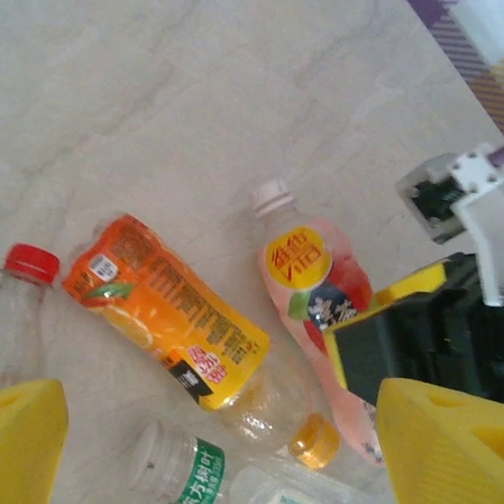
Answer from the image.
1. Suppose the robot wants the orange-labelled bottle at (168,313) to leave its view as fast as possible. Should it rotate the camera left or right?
right
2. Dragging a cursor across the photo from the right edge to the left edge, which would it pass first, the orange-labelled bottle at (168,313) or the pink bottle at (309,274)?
the pink bottle
